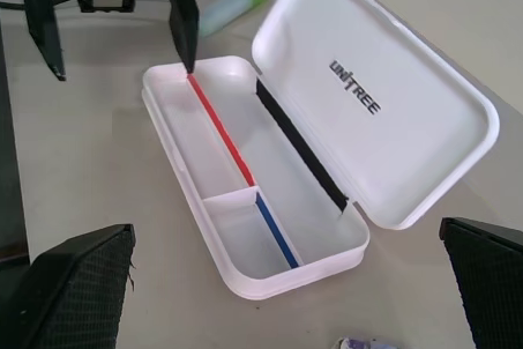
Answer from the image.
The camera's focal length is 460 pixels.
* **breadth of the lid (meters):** 0.092
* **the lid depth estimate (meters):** 0.260
